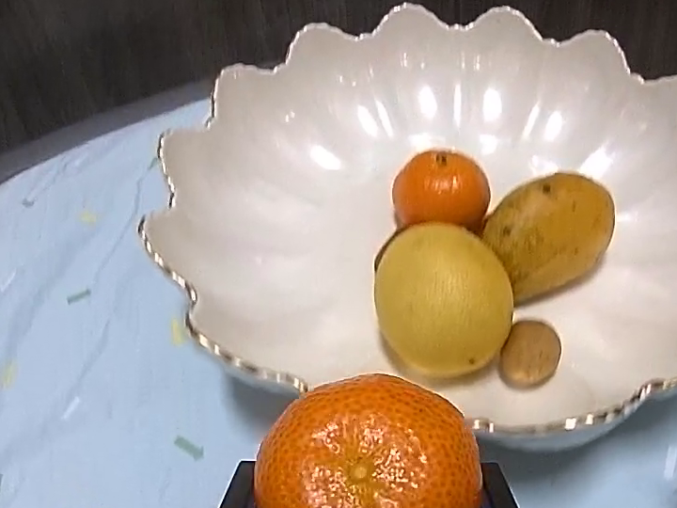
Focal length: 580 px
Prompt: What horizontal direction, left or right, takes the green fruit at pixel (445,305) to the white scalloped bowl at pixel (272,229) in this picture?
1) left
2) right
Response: 1)

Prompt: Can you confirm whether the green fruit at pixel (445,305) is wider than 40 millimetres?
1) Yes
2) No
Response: 1)

